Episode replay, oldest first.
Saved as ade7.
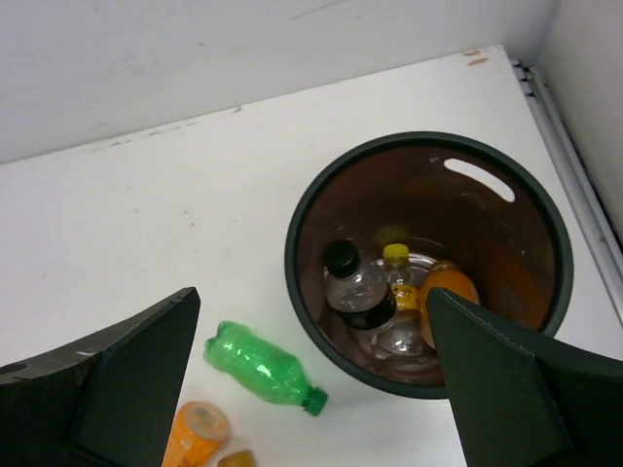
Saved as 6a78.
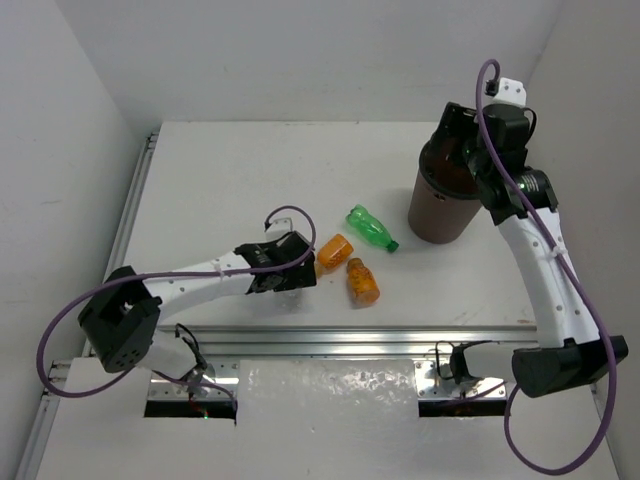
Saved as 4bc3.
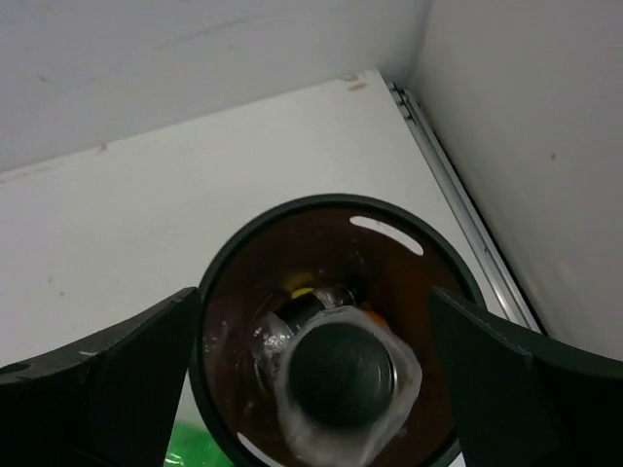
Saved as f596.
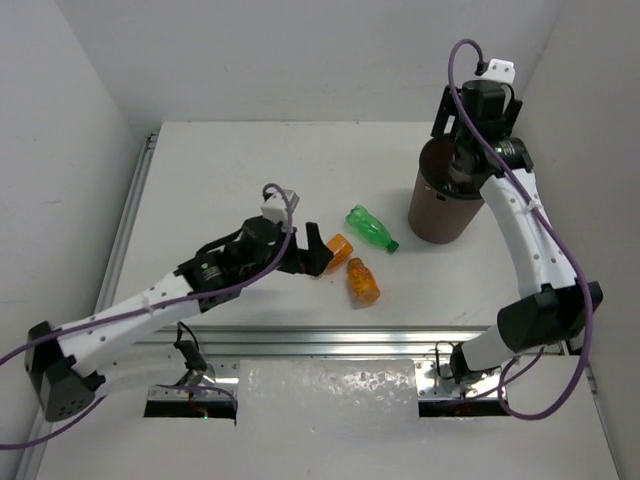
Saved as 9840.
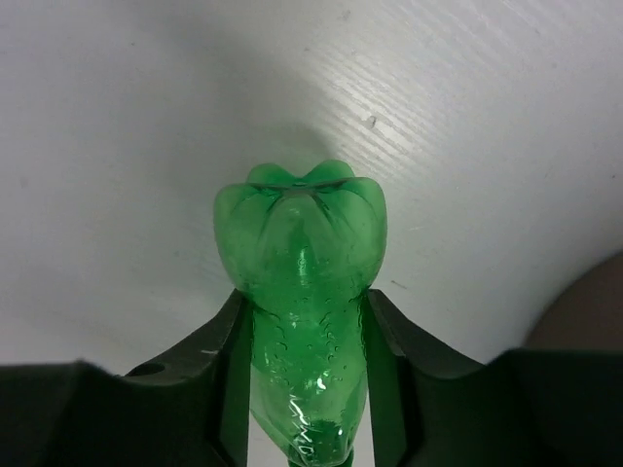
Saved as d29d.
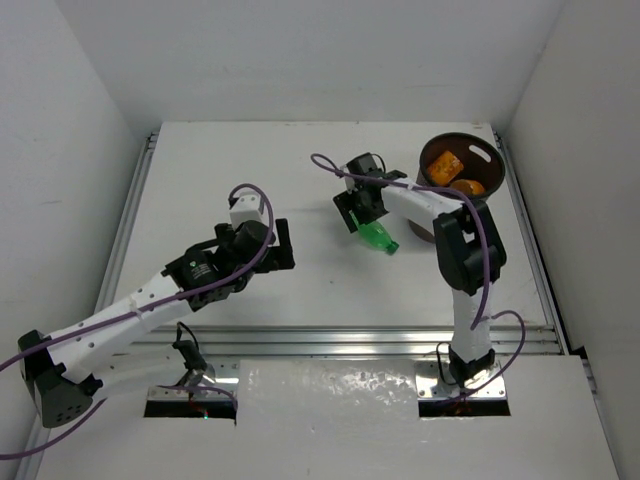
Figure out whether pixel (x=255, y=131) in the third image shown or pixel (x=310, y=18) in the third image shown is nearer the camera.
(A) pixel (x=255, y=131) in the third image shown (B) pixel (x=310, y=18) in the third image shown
(B)
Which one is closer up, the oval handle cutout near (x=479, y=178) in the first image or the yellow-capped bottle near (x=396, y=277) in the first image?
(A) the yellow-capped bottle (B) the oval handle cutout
(B)
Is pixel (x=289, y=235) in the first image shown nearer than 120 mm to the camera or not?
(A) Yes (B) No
(B)
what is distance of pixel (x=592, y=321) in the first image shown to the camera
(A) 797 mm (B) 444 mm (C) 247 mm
(B)
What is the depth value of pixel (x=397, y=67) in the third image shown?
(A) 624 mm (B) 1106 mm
(A)
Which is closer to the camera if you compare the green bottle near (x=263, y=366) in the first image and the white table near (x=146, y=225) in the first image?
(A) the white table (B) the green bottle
(B)
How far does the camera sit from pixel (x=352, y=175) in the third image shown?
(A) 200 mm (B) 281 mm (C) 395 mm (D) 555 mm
(D)
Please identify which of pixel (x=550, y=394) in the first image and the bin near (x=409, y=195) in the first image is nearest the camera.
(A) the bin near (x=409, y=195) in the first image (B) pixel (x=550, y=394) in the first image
(B)
